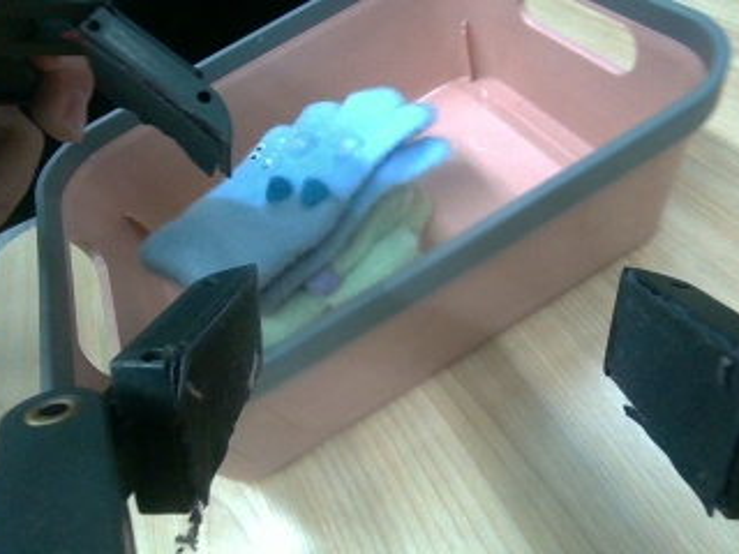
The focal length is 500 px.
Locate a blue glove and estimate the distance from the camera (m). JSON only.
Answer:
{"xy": [301, 185], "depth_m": 0.211}

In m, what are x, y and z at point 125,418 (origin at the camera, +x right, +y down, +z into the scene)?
(-0.033, 0.019, 0.069)

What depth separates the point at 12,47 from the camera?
0.115m

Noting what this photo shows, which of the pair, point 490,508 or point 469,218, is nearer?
point 490,508

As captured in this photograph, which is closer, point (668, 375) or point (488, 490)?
point (668, 375)

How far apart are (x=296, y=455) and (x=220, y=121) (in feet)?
0.503

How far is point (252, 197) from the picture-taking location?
0.221 meters

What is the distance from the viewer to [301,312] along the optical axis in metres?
0.218

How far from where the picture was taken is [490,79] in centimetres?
32.1

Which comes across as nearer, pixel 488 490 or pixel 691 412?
pixel 691 412

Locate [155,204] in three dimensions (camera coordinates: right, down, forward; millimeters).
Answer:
(-128, -43, 302)

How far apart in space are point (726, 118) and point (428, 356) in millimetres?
206

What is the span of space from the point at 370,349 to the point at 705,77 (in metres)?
0.151

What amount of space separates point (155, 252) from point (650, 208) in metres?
0.204

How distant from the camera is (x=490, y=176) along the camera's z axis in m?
0.280

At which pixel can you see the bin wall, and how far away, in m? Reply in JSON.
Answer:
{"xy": [543, 266], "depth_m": 0.197}

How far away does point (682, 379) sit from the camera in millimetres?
67

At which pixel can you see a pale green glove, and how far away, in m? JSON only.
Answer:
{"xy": [375, 259], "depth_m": 0.226}

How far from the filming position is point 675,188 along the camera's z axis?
24.2 centimetres

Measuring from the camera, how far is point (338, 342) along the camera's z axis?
0.513ft
